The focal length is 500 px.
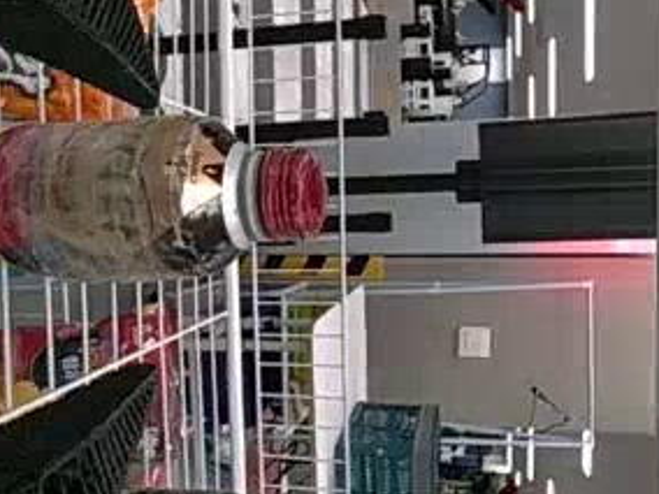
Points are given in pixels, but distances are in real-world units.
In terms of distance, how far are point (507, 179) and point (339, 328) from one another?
571 millimetres

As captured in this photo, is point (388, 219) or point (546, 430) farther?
point (546, 430)

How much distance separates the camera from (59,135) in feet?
0.642

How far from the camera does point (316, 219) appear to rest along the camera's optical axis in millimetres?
204

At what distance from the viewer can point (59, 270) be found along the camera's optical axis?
0.679 ft

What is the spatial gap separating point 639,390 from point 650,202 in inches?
40.11

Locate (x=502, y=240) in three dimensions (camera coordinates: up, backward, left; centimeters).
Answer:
(2.0, -142.1, -49.9)

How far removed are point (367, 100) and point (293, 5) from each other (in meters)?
3.164

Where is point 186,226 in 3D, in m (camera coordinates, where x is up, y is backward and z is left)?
(0.008, -0.182, 0.050)

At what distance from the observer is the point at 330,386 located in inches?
47.80

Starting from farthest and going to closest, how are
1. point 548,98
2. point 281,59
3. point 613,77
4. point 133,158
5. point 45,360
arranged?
point 548,98
point 613,77
point 281,59
point 45,360
point 133,158

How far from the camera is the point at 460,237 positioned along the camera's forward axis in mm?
2064

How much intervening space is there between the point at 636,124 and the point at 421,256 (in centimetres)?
104.4

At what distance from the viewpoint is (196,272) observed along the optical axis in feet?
0.649

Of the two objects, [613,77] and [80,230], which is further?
[613,77]

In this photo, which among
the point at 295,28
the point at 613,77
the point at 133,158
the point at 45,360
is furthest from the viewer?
the point at 613,77

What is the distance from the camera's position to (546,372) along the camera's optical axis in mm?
1930

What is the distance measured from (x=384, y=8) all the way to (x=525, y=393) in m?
6.386

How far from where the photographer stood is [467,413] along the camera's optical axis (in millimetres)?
2047

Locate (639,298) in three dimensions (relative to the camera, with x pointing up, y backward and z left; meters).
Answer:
(-0.194, -1.834, -1.176)

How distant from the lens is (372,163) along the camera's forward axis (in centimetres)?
217.0

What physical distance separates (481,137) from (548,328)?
3.137ft

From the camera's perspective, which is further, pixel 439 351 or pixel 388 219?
pixel 439 351
